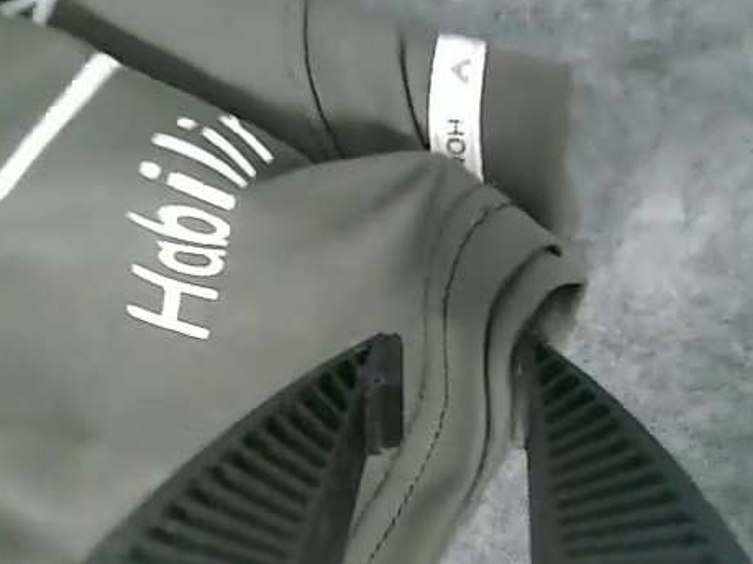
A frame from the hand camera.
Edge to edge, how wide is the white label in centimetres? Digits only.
1.1
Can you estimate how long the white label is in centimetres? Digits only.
2.5
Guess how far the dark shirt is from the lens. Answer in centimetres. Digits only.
14.9
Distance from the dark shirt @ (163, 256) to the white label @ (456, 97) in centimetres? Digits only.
6.7
